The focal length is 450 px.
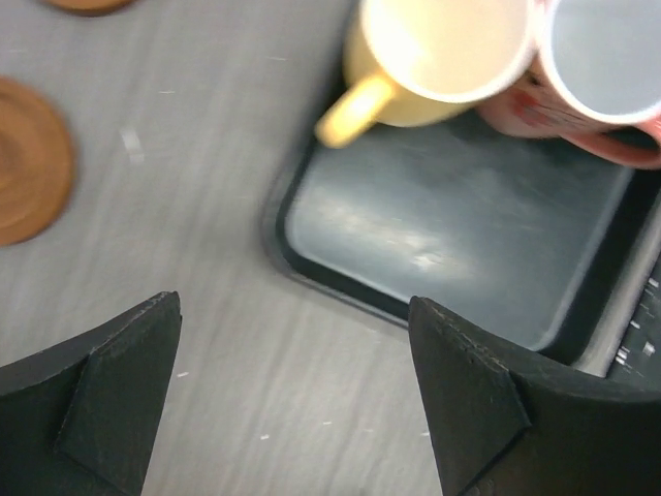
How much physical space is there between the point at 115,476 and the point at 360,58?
211 mm

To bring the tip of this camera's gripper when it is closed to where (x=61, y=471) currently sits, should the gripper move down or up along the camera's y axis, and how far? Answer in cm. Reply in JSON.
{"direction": "down", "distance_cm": 2.0}

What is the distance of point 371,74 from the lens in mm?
219

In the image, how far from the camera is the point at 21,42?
11.00 inches

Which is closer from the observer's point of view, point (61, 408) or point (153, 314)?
point (61, 408)

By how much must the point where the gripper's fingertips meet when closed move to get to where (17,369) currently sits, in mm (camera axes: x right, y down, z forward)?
(-46, 4, -69)

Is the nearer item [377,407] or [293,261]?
[293,261]

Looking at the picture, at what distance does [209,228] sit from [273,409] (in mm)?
135

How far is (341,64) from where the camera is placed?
1.003ft

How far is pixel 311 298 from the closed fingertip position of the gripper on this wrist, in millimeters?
164

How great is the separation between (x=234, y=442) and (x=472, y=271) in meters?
0.208

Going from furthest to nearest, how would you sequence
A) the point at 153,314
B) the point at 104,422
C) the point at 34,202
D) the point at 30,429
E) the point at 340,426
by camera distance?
1. the point at 340,426
2. the point at 34,202
3. the point at 153,314
4. the point at 104,422
5. the point at 30,429

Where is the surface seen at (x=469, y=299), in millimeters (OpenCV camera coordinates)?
(98, 36, 324)

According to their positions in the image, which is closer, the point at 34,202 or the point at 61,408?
the point at 61,408

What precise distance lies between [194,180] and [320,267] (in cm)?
10.4

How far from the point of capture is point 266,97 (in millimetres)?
301

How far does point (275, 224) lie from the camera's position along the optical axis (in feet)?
0.935

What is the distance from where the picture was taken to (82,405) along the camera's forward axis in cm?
8.0

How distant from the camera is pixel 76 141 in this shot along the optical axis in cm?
28.6

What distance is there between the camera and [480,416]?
9.2 centimetres

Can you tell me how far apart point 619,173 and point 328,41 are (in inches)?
8.94

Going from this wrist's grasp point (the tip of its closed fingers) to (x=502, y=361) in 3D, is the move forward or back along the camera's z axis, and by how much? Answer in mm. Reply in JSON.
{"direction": "back", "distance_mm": 58}

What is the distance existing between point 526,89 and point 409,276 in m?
0.138

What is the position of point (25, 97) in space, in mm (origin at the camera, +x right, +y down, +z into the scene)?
(-196, -97, 272)

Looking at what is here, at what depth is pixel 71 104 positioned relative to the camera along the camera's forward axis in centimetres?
28.5

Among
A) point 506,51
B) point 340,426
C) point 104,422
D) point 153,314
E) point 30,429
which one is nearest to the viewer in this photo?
point 30,429

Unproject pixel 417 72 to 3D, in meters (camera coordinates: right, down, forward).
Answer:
(0.040, -0.080, 0.208)
